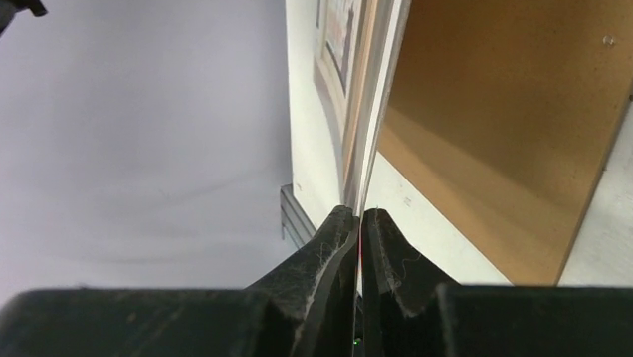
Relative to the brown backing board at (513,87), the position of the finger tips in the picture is lower.
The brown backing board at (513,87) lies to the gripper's right.
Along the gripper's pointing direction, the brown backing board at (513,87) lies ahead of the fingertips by 70 mm.
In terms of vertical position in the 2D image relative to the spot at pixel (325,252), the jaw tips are further up.
